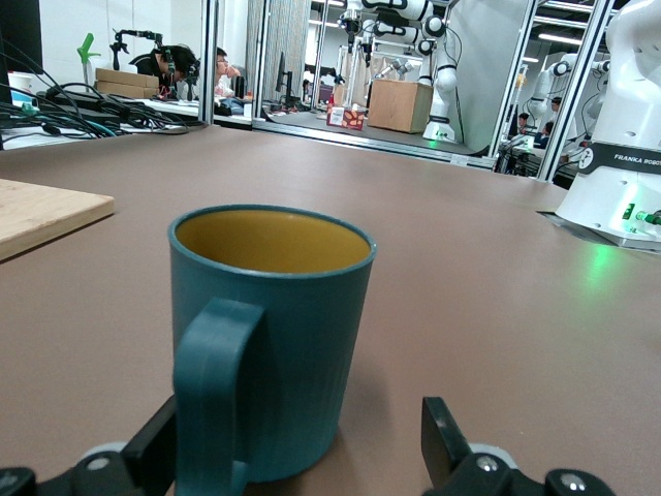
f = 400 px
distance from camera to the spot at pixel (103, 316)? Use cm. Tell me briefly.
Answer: Around 25.2 cm.
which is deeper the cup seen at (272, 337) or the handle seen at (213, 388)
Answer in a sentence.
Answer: My answer is the cup.
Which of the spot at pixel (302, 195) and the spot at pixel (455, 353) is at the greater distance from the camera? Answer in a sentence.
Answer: The spot at pixel (302, 195) sits farther back.
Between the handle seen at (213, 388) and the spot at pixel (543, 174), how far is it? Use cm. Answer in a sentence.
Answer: That's roughly 149.5 cm.
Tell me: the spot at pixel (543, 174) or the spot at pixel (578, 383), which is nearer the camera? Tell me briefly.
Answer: Looks like the spot at pixel (578, 383).
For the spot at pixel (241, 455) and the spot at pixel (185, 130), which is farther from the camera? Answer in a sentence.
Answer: My answer is the spot at pixel (185, 130).
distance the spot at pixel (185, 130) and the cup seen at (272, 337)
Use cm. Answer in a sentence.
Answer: It comes to 116.4 cm.
